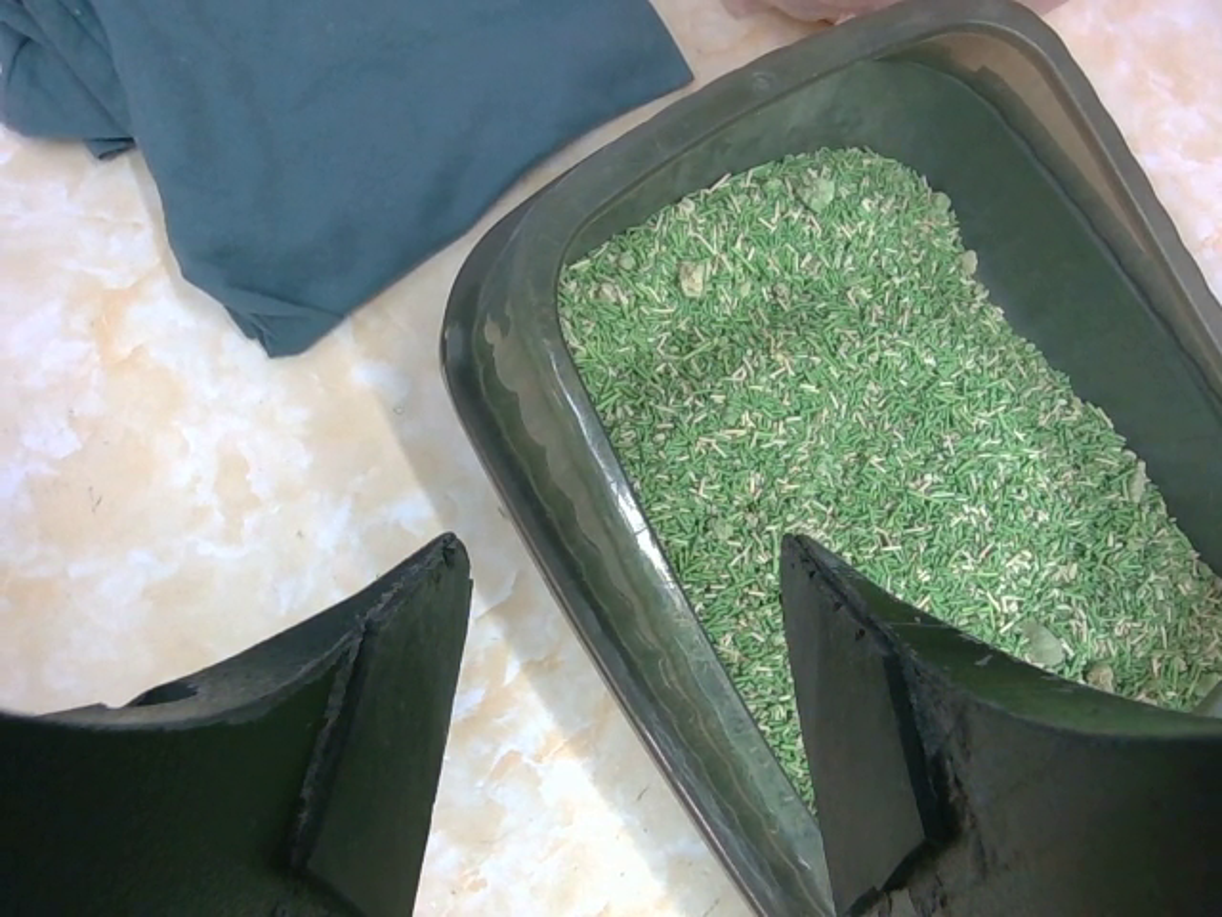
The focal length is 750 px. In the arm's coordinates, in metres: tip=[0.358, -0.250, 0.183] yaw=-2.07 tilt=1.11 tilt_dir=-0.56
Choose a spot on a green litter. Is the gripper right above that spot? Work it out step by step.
Green litter: at (799, 362)
Going straight down, the gripper lands at: (601, 586)
Gap right in the picture ≈ 0.085 m
Gap up in the picture ≈ 0.095 m
Picture right, in the arm's axes = (cos(yaw), sin(yaw)) = (cos(-2.07), sin(-2.07)) = (-0.479, -0.878)
Picture up, in the arm's axes = (-sin(yaw), cos(yaw)) = (0.878, -0.479)
Move = gap right * picture right + gap up * picture up = 0.085 * (-0.479, -0.878) + 0.095 * (0.878, -0.479) = (0.043, -0.120) m
Goal = tip + move = (0.358, -0.250) + (0.043, -0.120) = (0.401, -0.370) m
Distance to move = sqrt(0.043^2 + (-0.120)^2) = 0.127 m
Lined up (within 0.02 m)? 0.127 >= 0.02, so no
